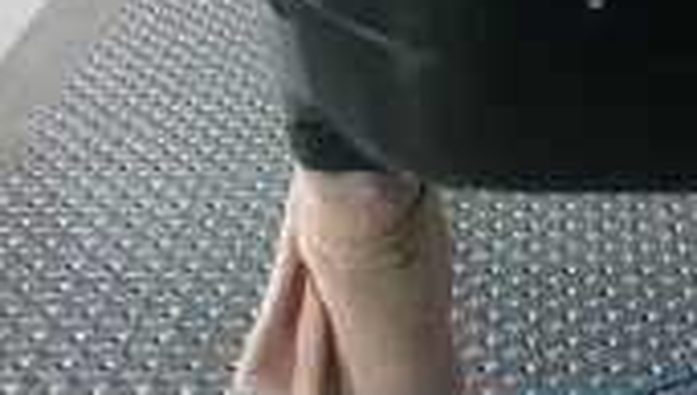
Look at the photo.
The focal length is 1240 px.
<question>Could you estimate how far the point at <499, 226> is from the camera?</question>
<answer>681 millimetres</answer>
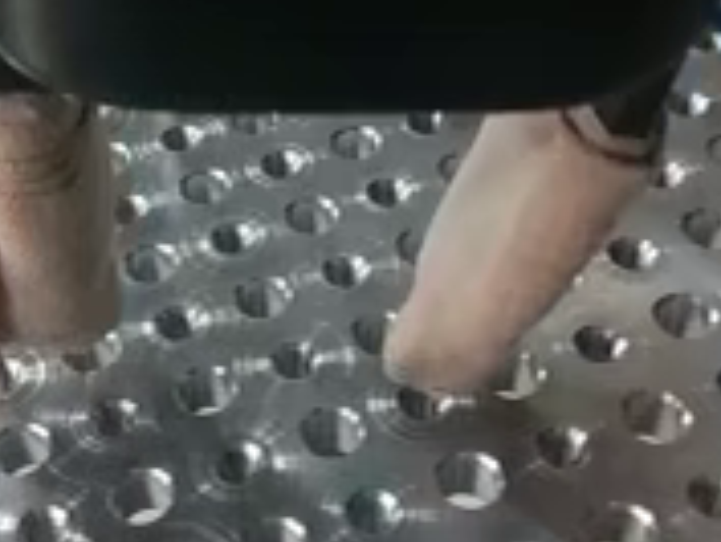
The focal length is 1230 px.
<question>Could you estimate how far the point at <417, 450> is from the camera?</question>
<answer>177 millimetres</answer>
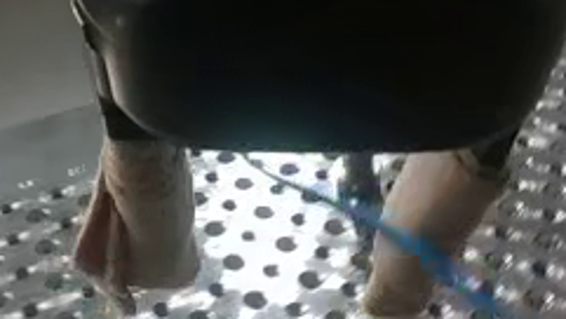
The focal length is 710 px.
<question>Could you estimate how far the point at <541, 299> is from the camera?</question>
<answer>230 millimetres</answer>
